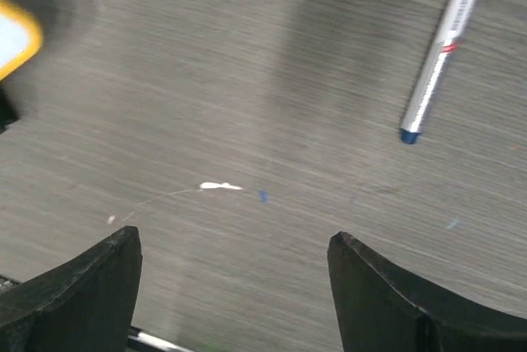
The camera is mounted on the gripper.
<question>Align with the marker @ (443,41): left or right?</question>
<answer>right</answer>
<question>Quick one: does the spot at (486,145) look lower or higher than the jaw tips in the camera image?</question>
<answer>higher</answer>
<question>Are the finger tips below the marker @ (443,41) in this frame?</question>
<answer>yes</answer>
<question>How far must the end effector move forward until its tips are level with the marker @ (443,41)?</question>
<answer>10.4 cm</answer>
